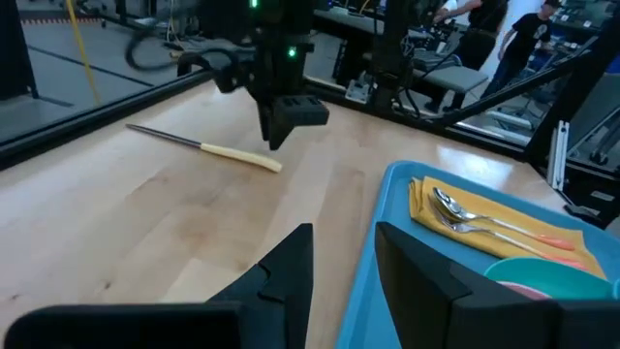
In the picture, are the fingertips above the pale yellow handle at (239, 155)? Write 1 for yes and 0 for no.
0
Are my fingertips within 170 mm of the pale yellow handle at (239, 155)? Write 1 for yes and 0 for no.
0
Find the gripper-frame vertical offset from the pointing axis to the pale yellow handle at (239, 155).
down: 55 mm
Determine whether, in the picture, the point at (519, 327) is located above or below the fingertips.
below
